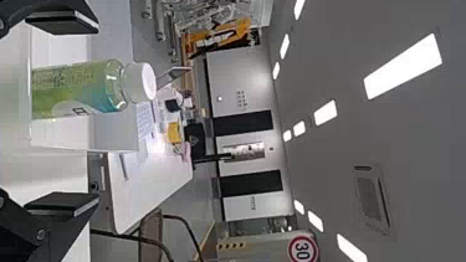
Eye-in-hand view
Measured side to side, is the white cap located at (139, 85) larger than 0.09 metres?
no
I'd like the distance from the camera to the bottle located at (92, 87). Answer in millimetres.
roughly 265 millimetres
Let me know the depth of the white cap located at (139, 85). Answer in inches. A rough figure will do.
roughly 11 inches
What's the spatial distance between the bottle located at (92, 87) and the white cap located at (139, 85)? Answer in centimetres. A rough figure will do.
roughly 5 centimetres
